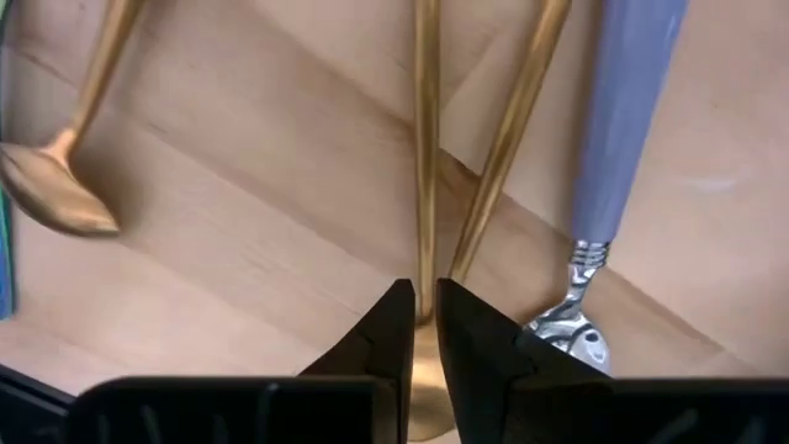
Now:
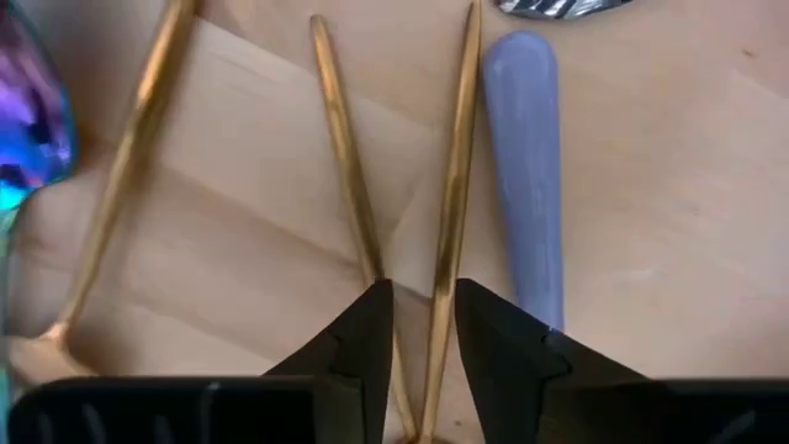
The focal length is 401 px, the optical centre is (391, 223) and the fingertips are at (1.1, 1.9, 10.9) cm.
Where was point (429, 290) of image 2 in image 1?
[479, 166]
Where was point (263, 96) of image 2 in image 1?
out of view
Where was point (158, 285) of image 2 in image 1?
[177, 112]
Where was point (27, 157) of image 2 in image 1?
out of view
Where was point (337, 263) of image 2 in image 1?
[385, 117]
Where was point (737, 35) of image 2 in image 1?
out of view
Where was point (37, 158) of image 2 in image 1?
out of view
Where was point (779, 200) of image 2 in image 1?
out of view
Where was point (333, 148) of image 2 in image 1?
out of view
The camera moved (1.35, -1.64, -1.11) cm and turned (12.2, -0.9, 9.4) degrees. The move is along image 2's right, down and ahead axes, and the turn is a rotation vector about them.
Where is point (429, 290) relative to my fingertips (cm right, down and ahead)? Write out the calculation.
Match in image 1: (479, 166)
Lens distortion: small
Without the rotation = (479, 166) rotated by (-12.2, 0.9, -9.4) degrees = (481, 237)
Parallax in y = 237 - 290 = -53 px
Pixels from centre = 237 - 223 = 14 px
Depth = (focal length * move down - pixels from centre * move ahead) / parallax = (401 * (-1.64) - 14 * (-1.11)) / (-53) = (-657.64 - (-15.54)) / (-53) = -642.1 / (-53) = 12.1 cm
Right of the camera = (x - centre x) * depth / focal length = (429 - 391) * 12.1 / 401 = 1.1 cm
Down from the camera = (y - centre y) * depth / focal length = (290 - 223) * 12.1 / 401 = 2.0 cm
From the fingertips = (right, down, depth) - fingertips = (1.1, 2.0, 12.1) - (1.1, 1.9, 10.9) = (0.0, 0.1, 1.2) cm
Would the fingertips close on that exact spot? maybe
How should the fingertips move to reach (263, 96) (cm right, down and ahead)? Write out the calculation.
Match in image 1: out of view, so can't triangulate
Estimated depth: about 10.7 cm
Right of the camera = (x - centre x) * depth / focal length = (263 - 391) * 10.7 / 401 = -3.4 cm
Down from the camera = (y - centre y) * depth / focal length = (96 - 223) * 10.7 / 401 = -3.4 cm
From the fingertips = (right, down, depth) - fingertips = (-3.4, -3.4, 10.7) - (1.1, 1.9, 10.9) = (-4.5, -5.3, -0.2) cm
Would the fingertips close on that exact spot? no
